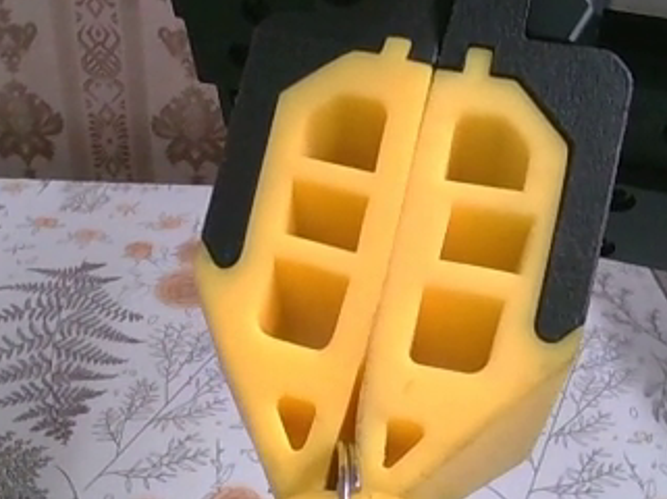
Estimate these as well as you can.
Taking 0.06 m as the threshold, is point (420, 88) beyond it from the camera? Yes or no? yes
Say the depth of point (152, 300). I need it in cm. about 49.6 cm
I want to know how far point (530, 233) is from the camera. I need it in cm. about 10.4 cm
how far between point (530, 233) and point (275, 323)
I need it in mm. about 37 mm
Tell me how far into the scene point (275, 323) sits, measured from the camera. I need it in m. about 0.114 m
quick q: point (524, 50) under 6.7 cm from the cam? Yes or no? no
